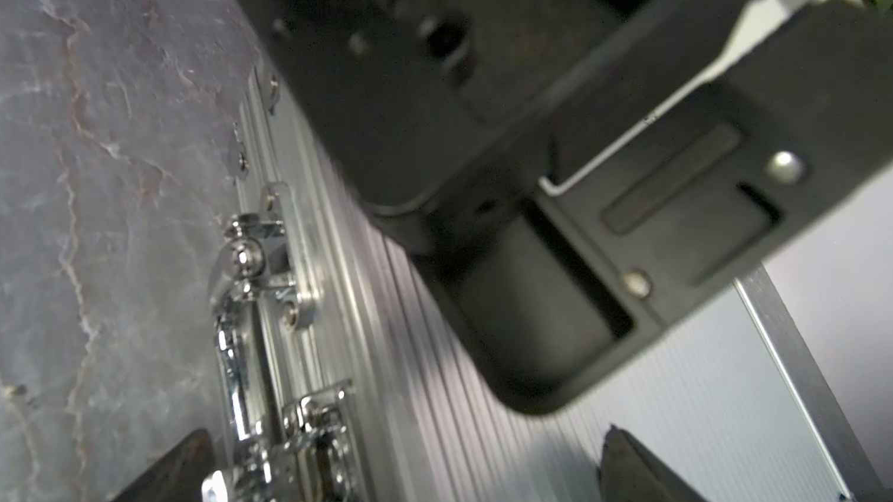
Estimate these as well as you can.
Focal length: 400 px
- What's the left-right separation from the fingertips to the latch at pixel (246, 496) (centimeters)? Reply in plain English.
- The side offset from the fingertips to the latch at pixel (246, 496) works out to 3.5 centimeters left.
